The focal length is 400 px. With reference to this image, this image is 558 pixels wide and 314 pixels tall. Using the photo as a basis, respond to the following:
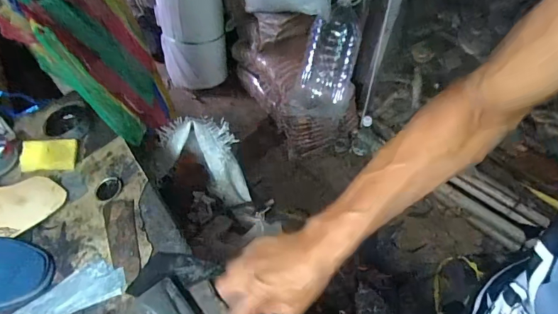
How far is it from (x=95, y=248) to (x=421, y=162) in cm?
46.3

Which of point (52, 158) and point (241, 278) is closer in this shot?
point (241, 278)

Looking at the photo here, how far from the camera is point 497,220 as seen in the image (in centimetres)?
137.8

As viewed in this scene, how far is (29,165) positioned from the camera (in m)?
0.665

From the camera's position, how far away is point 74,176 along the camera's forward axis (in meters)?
0.657

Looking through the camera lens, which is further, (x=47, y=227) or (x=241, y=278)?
(x=47, y=227)

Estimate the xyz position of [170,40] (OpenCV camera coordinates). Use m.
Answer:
(-0.497, -0.529, 1.817)

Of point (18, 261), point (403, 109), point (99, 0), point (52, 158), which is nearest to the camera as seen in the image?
point (18, 261)

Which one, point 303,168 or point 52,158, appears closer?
point 52,158

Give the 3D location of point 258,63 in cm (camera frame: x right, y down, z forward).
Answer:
(-9.2, -41.1, 175.5)

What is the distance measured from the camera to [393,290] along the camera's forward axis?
1.320m

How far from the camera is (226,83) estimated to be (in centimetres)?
197.2

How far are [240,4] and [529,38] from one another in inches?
62.82

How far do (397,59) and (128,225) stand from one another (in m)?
1.322

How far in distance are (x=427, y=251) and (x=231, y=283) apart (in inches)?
44.32

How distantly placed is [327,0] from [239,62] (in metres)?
0.514

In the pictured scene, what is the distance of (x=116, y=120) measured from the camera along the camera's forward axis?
0.681 m

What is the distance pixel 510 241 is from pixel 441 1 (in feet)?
2.829

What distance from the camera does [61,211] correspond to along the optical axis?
621 millimetres

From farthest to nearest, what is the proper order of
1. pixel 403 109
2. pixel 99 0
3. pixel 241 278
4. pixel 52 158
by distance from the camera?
pixel 403 109, pixel 99 0, pixel 52 158, pixel 241 278

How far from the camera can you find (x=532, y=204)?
52.70 inches

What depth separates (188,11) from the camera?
173.7 centimetres

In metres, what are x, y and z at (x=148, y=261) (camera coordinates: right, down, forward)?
(-0.180, 0.144, 0.549)
